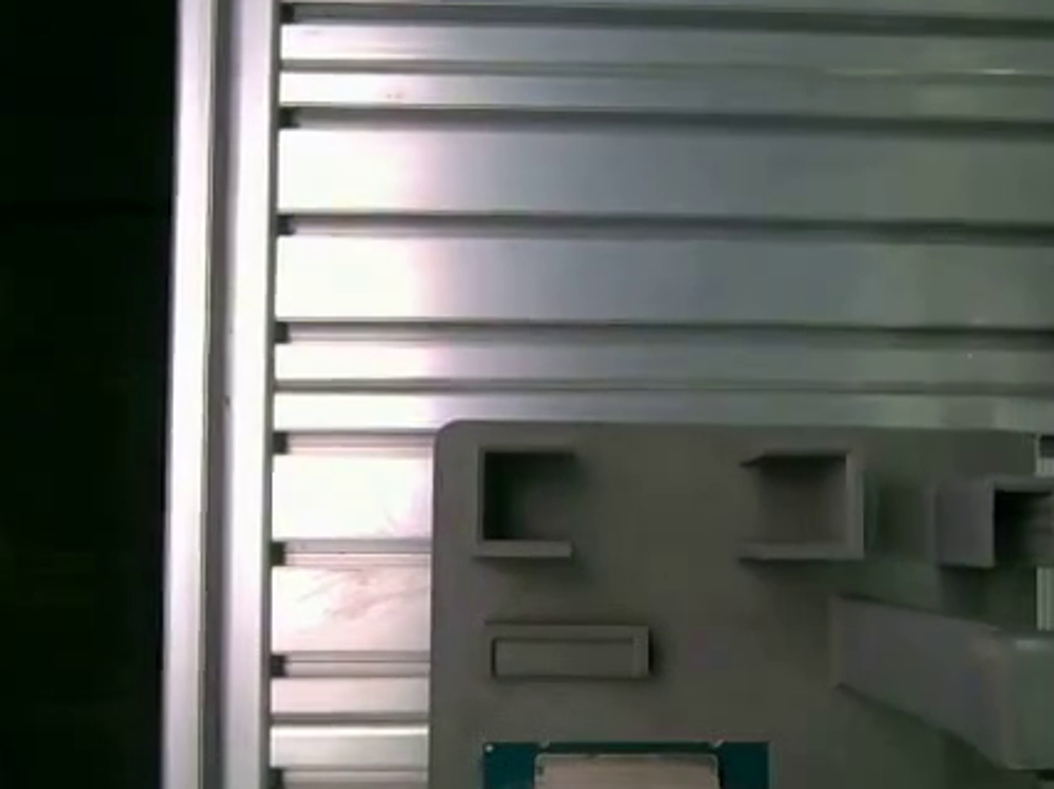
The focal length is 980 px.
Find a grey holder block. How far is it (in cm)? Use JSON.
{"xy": [1028, 696], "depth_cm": 21.0}
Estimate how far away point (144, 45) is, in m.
1.172
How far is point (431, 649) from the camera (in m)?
0.342
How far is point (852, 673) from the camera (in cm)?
33.2
